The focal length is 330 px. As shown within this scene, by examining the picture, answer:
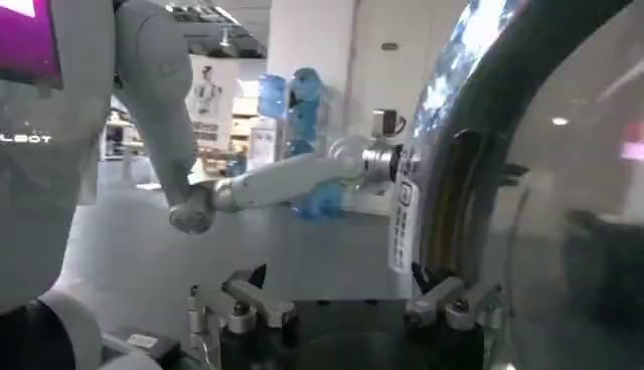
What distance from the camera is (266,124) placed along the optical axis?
2955 mm

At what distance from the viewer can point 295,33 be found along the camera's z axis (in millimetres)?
3162

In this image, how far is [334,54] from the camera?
3153 mm

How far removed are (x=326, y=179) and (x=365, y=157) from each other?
86 millimetres

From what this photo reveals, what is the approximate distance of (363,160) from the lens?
587mm

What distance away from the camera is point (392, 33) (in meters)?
3.13

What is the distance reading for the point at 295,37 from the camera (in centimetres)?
316.6

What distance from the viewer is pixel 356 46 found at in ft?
10.39

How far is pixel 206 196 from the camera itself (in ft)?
2.31

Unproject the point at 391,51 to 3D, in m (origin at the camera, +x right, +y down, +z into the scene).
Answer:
(0.627, -1.328, 3.157)

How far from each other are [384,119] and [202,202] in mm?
409

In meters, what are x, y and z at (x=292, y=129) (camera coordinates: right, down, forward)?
(-0.297, -0.551, 2.947)

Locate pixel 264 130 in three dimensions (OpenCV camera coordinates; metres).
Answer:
(-0.549, -0.546, 2.964)

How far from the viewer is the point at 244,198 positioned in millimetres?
674
